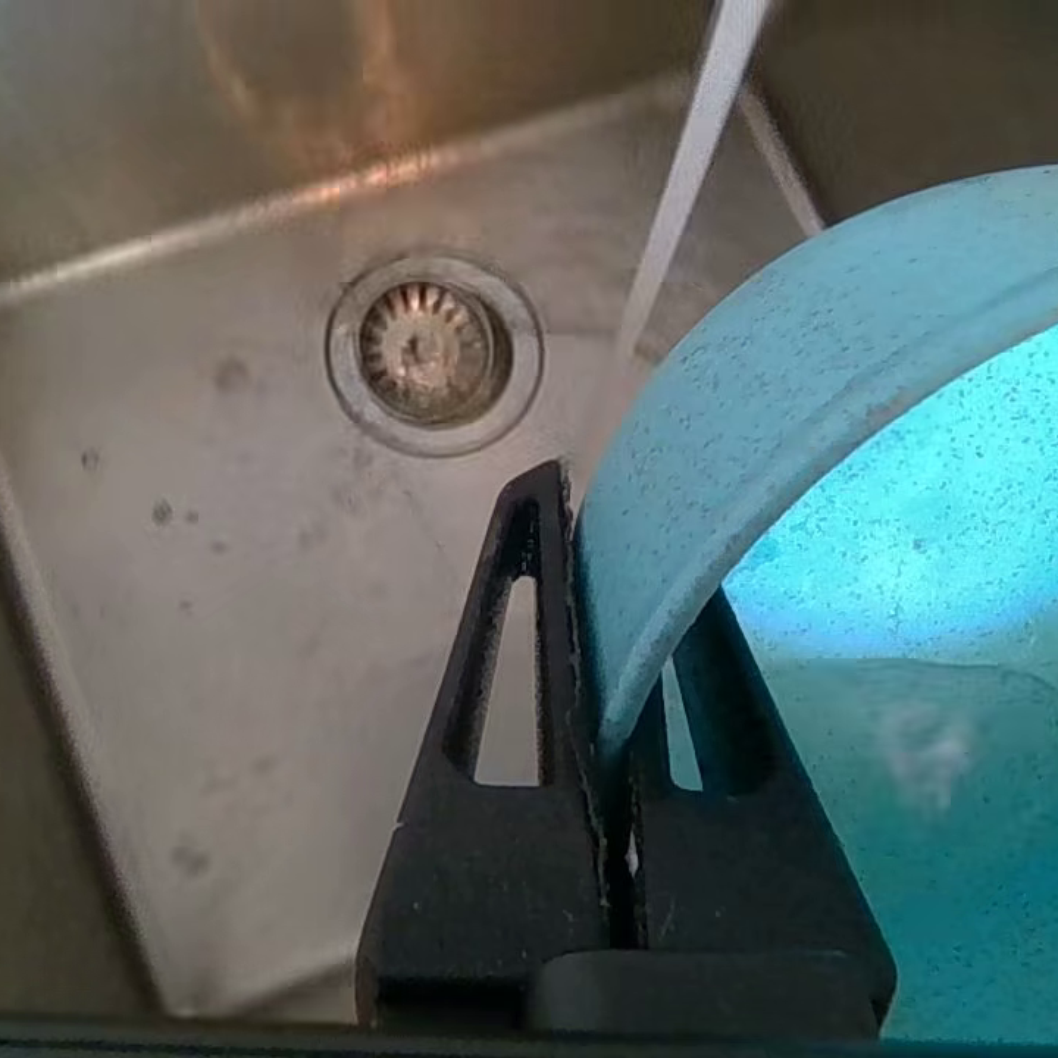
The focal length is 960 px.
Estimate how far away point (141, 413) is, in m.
0.497
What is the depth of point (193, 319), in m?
0.509
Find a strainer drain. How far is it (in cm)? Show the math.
Location: (431, 321)
Edge pixels: (328, 355), (540, 355)
Size in the image = 540 - 328 = 212 px
Physical size ≈ 11.5 cm
Depth = focal length · physical size / size in the image = 960 · 11.5 / 212 = 52.1 cm
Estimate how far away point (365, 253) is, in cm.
52.6
